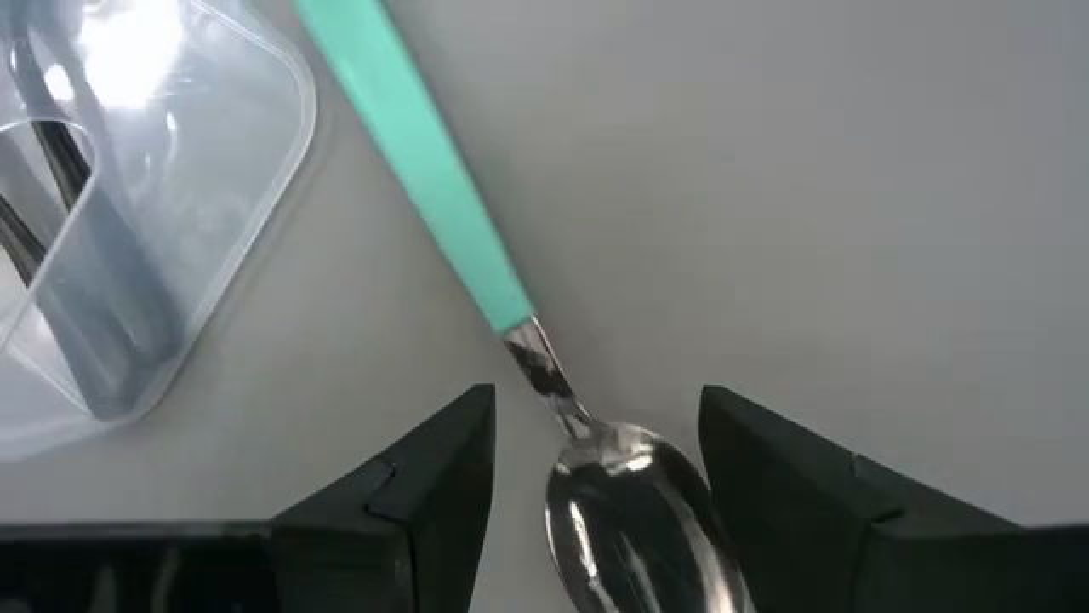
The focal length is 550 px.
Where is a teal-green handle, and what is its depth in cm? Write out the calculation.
Position in the image: (353, 33)
Endpoints: (393, 171), (449, 137)
Apparent size = sqrt((449 - 393)^2 + (171 - 137)^2) = 66 px
Actual size: about 1.5 cm
Depth = focal length * actual size / apparent size = 550 * 1.5 / 66 = 12.5 cm
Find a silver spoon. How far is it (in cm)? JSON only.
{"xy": [637, 542], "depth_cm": 11.0}
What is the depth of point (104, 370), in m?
0.151
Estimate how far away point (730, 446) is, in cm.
9.0
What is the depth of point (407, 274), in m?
0.136
